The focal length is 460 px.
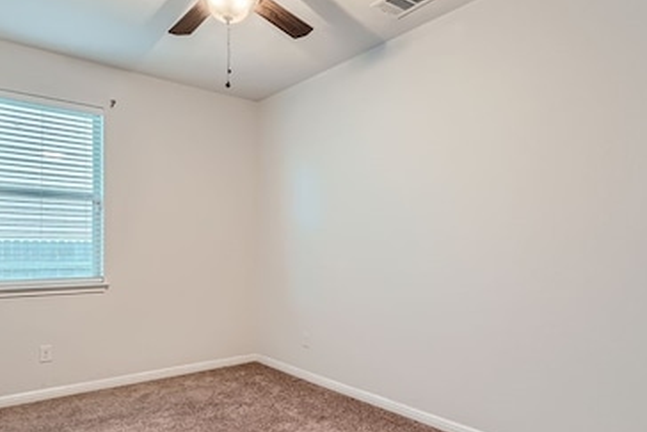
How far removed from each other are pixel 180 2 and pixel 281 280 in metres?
2.41

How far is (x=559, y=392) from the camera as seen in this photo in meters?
2.37

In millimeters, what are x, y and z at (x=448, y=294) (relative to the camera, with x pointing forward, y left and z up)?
(2895, -779, -504)

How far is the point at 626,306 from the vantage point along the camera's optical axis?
2185 millimetres

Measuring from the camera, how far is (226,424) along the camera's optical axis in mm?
2883

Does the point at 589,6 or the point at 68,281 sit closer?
the point at 589,6

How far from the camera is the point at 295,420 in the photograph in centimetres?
298

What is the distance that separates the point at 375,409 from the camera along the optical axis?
321 centimetres

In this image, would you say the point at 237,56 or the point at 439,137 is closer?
the point at 439,137

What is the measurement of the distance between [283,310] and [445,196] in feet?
6.43

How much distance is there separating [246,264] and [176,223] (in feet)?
2.72

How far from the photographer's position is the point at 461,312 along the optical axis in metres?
2.82

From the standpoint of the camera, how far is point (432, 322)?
2969mm

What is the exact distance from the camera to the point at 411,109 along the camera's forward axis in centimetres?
321

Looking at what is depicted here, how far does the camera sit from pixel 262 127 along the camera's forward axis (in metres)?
4.63

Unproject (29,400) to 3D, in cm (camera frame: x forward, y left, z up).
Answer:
(318, 220, -138)

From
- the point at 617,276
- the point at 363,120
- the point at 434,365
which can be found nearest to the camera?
the point at 617,276

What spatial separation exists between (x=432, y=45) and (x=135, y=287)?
2.96 meters

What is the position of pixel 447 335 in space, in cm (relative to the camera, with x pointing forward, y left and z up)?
(288, -77, -76)

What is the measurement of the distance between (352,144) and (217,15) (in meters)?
1.64

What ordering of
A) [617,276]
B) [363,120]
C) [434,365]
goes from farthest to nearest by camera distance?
[363,120] > [434,365] > [617,276]

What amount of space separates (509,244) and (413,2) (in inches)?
60.7

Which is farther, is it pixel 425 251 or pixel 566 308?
pixel 425 251
